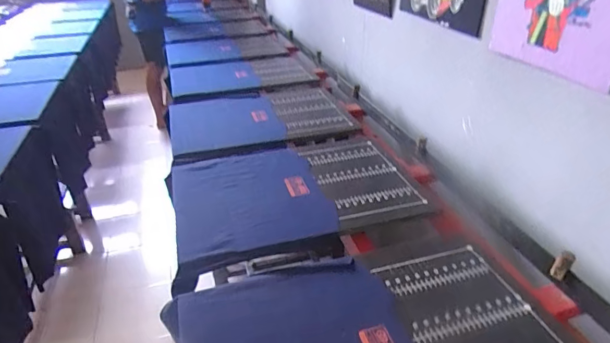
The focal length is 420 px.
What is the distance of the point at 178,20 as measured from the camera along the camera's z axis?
2.480m

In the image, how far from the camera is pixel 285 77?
5.739 ft

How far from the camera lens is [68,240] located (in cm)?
190.4

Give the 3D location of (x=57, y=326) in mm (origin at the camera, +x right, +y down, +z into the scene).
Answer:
(-975, 608, 1636)

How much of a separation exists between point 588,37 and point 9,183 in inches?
67.00

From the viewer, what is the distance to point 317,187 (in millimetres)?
1046

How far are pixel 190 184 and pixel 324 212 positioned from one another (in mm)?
360

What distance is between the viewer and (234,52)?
6.539 feet

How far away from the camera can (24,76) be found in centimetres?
175.2

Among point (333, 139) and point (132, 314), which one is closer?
point (333, 139)

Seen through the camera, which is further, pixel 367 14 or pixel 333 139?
pixel 367 14

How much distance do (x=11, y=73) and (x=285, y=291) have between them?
5.685ft

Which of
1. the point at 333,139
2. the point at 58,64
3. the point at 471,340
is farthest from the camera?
the point at 58,64

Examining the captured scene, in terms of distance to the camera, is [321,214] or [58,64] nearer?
[321,214]

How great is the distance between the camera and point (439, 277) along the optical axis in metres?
0.774

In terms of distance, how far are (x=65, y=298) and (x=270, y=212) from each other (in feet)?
4.706

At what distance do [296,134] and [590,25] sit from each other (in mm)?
817

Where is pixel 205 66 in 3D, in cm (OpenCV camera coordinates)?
(-43.1, -45.4, 180.6)

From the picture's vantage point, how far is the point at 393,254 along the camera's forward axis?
822mm

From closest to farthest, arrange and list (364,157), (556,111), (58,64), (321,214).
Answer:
1. (556,111)
2. (321,214)
3. (364,157)
4. (58,64)

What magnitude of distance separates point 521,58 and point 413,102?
17.85 inches

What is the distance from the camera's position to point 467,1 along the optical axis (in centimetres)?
99.2

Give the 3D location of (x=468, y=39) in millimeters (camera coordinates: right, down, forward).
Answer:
(404, -325, 1026)
